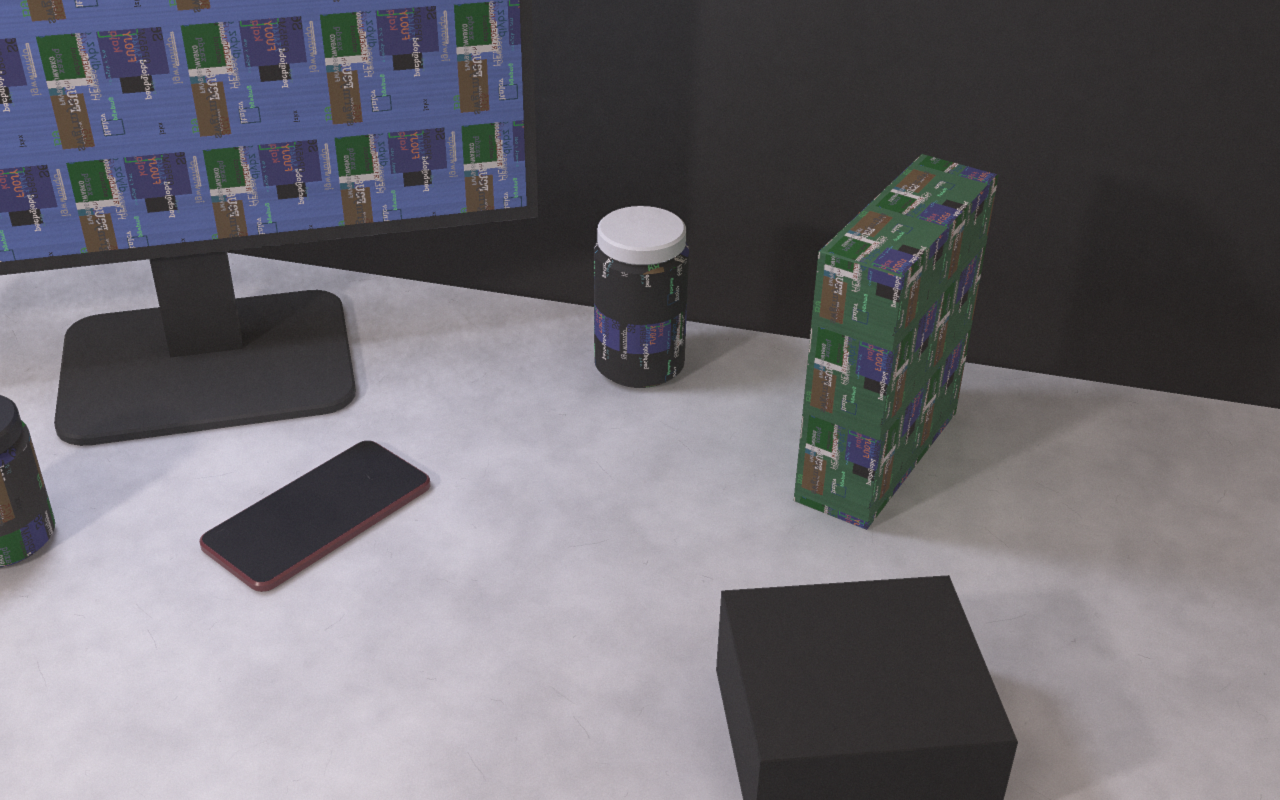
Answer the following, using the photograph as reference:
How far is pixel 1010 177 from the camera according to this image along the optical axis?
1.216 meters

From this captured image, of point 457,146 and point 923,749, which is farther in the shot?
point 457,146

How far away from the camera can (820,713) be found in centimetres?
77.7

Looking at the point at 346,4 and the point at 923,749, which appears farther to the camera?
the point at 346,4

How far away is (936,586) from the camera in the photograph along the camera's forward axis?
85.8cm

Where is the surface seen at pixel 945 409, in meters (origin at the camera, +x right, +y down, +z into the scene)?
(0.227, 0.007, 1.079)

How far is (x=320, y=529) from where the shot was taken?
3.219ft

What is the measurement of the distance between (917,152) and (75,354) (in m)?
0.703

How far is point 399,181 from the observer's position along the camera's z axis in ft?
3.574

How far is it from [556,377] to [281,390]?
21.1cm

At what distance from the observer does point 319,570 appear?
96.1 centimetres

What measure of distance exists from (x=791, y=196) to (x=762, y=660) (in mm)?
573

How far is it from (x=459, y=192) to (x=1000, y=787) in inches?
23.25

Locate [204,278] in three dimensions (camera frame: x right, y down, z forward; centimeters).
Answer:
(-33.2, -9.3, 110.7)

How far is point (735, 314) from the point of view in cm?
136.1

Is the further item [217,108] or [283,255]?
[283,255]

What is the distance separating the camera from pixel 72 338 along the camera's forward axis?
3.802 feet
